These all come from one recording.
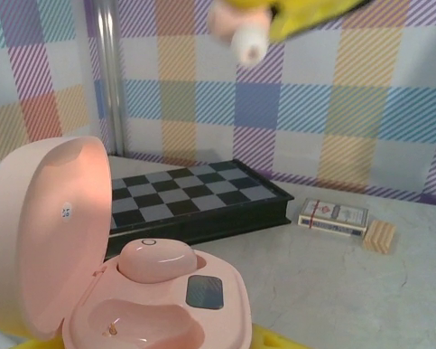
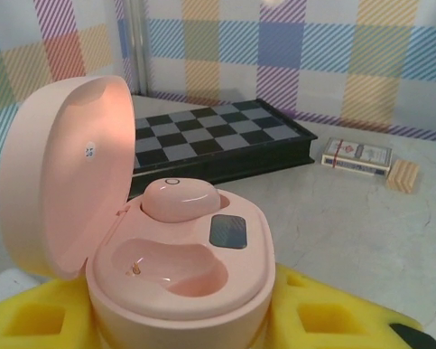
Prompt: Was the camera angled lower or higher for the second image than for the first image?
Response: lower

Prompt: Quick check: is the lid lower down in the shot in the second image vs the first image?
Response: no

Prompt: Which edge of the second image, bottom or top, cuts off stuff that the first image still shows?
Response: top

